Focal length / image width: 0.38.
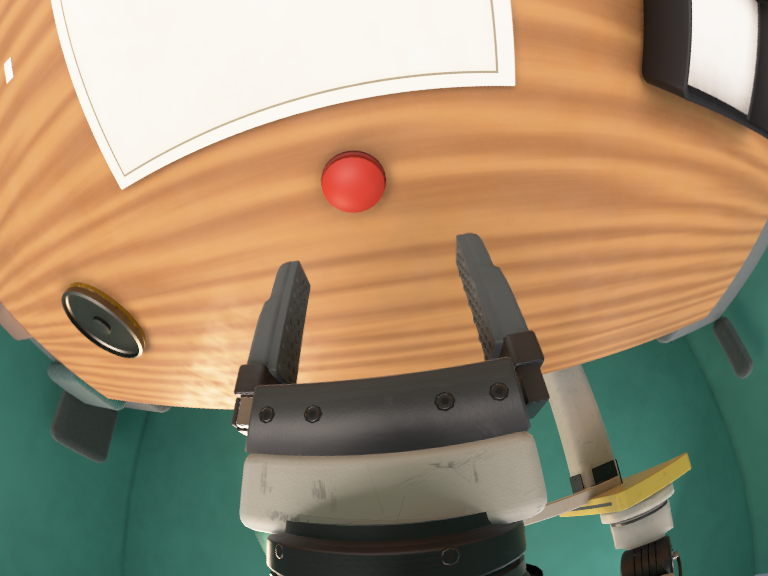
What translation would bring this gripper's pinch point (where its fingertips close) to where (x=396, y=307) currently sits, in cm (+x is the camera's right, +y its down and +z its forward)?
(1.5, 3.2, 17.7)

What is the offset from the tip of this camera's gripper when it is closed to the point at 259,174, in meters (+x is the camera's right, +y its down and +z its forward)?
(-0.089, -0.071, 0.062)

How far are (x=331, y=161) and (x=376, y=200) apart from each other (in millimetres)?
42

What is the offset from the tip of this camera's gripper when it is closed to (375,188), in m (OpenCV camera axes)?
(-0.004, -0.056, 0.064)

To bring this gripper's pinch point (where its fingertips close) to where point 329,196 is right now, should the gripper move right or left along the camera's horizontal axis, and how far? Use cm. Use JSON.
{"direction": "left", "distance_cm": 3.6}

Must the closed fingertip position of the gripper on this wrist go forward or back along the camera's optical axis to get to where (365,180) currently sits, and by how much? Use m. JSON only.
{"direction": "forward", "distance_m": 0.057}

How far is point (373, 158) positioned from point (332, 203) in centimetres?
4.3

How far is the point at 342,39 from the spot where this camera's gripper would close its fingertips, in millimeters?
137

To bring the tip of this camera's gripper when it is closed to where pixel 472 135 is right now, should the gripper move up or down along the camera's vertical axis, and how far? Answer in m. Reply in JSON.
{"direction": "up", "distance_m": 0.094}

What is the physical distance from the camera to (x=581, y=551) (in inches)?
40.75

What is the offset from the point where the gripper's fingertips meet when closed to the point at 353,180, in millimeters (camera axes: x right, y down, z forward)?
(-18, -59, 55)

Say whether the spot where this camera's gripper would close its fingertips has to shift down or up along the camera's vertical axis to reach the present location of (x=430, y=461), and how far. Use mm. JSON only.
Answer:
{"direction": "down", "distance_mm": 48}

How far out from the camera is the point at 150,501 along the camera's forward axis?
1.565 metres

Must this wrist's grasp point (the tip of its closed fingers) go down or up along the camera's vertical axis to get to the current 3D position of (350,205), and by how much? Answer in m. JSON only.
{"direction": "up", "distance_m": 0.046}

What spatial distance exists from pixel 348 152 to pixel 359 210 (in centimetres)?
4.3

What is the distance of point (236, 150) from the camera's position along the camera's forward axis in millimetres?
176

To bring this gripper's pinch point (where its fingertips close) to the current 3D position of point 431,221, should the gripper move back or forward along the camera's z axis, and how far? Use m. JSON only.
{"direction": "forward", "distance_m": 0.103}

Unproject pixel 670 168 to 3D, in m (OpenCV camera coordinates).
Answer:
(0.294, -0.123, 0.182)

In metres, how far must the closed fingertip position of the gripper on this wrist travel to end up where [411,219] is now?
0.112

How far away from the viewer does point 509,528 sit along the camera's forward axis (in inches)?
1.59
